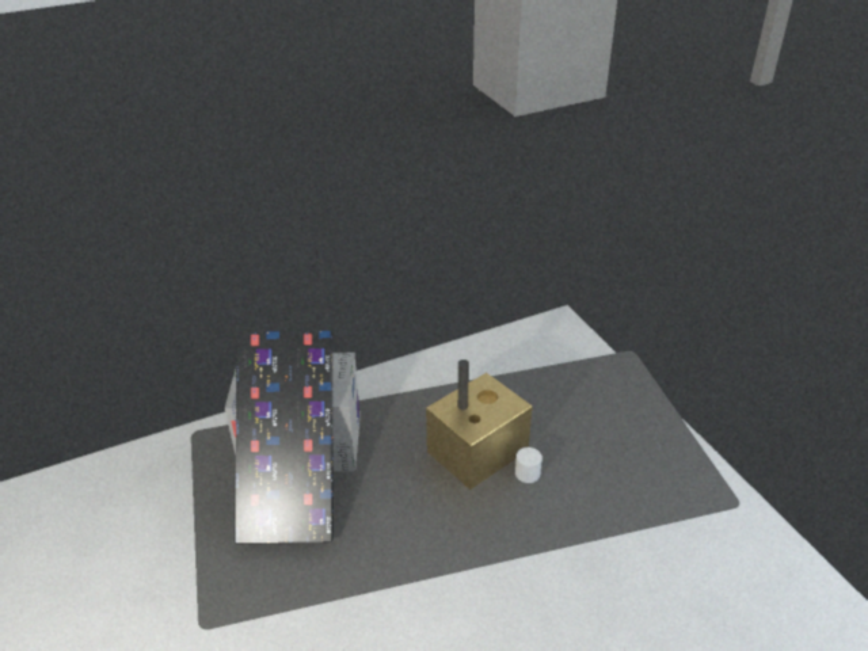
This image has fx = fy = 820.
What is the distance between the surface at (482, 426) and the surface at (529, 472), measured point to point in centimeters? 7.4
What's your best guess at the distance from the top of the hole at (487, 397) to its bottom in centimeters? 0.8
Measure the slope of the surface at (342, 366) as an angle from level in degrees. 0
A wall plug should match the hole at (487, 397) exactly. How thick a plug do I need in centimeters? 2.3
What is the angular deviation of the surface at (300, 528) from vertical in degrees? 43
